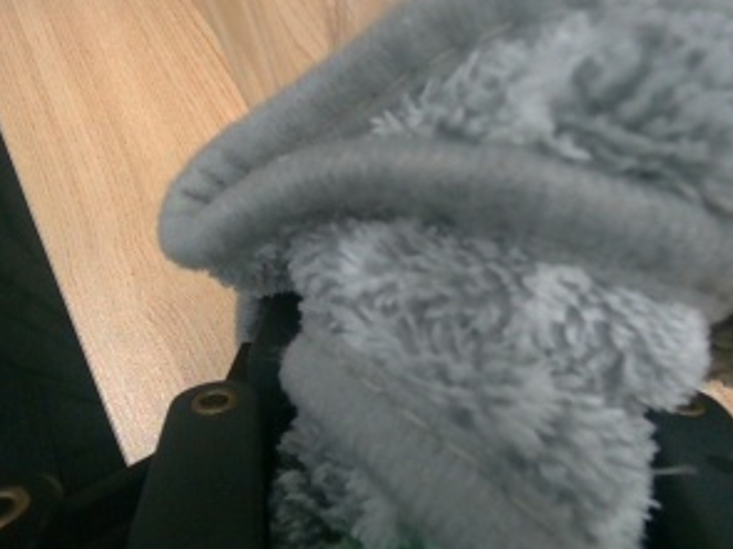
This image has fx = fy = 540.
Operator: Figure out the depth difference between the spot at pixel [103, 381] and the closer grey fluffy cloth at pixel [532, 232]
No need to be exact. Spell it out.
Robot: Ten centimetres
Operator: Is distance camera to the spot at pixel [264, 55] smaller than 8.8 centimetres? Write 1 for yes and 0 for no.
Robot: 0
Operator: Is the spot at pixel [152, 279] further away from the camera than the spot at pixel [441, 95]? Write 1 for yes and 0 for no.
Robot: 1
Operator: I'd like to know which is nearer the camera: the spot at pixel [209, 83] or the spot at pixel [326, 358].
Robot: The spot at pixel [326, 358]
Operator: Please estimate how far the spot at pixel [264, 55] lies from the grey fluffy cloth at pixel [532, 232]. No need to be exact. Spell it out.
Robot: Seventeen centimetres
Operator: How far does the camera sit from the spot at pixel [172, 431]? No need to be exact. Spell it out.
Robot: Seven centimetres
